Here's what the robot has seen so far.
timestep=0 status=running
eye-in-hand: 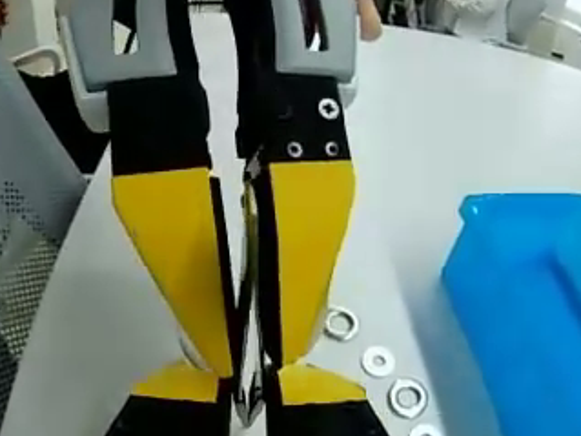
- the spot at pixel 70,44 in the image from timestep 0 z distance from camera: 2.9 in
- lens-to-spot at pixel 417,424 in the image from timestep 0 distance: 5.8 in
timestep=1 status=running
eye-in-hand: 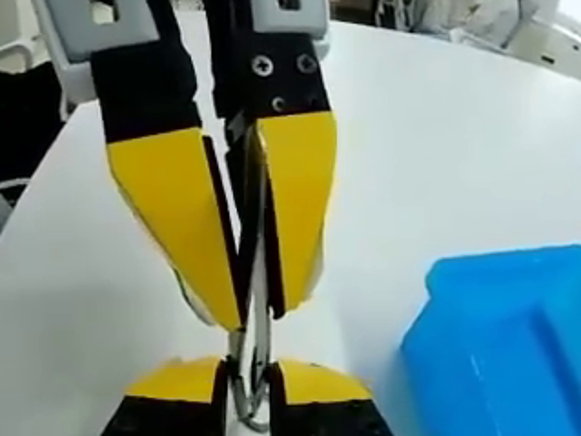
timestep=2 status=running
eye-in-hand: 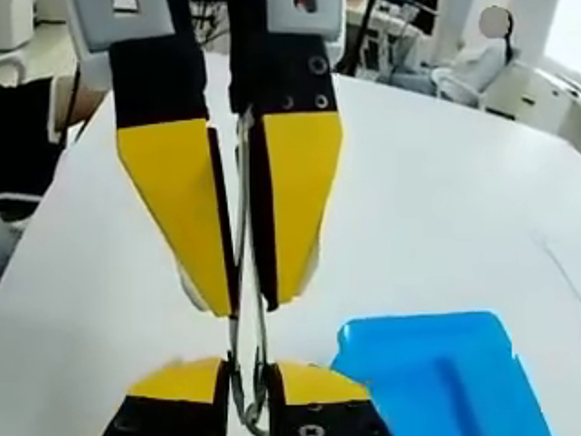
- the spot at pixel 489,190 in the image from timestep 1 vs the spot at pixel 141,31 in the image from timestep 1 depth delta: 8.7 in
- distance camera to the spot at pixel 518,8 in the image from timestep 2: 124.0 in
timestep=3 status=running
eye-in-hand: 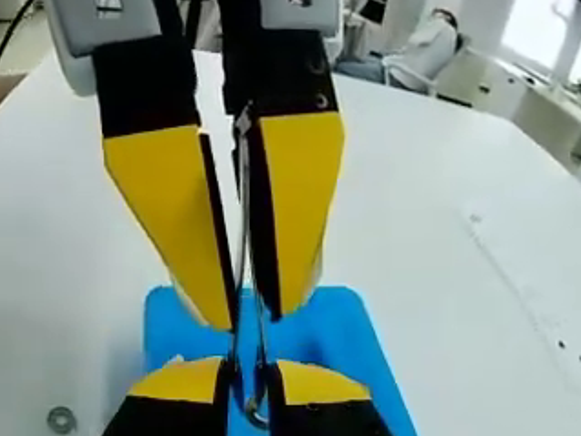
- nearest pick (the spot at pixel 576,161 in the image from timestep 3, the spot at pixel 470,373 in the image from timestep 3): The spot at pixel 470,373 in the image from timestep 3
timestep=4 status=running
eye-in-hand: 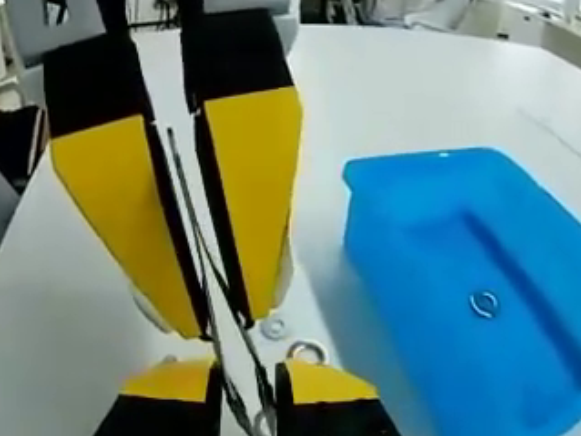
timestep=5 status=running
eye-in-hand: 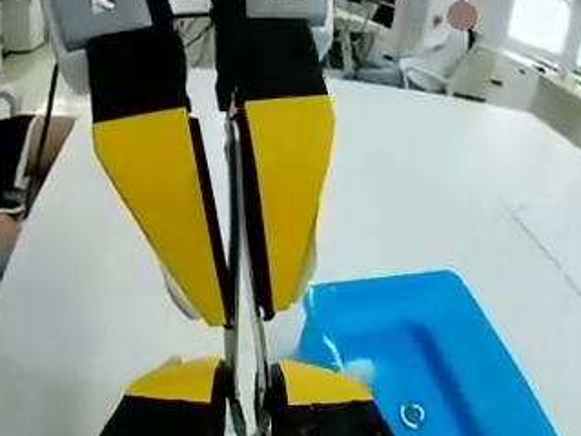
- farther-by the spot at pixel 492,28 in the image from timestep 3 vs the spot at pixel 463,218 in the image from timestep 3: 123.6 in
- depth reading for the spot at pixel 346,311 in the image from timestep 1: 7.6 in
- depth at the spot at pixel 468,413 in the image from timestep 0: 6.0 in
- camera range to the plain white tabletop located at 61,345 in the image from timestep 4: 6.3 in
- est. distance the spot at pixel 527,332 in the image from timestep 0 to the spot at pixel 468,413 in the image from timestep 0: 1.9 in
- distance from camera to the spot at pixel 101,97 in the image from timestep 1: 2.8 in
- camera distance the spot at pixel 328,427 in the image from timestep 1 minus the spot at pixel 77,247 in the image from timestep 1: -4.6 in
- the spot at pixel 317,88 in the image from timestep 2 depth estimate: 3.6 in
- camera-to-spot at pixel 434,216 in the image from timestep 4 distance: 9.7 in
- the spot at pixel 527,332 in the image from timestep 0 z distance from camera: 5.4 in
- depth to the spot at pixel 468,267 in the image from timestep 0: 7.3 in
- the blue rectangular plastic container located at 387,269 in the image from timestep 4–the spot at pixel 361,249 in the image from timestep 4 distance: 1.1 in
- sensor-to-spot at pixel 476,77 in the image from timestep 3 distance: 139.6 in
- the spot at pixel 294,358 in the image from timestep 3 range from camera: 9.3 in
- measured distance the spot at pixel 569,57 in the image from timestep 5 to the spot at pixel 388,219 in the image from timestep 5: 225.2 in
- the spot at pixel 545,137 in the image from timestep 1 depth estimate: 16.2 in
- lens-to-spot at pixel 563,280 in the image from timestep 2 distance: 15.0 in
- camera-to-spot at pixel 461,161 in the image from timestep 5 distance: 22.6 in
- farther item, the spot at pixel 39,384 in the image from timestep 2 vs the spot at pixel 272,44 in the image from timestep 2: The spot at pixel 39,384 in the image from timestep 2
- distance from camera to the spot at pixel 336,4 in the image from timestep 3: 3.6 in
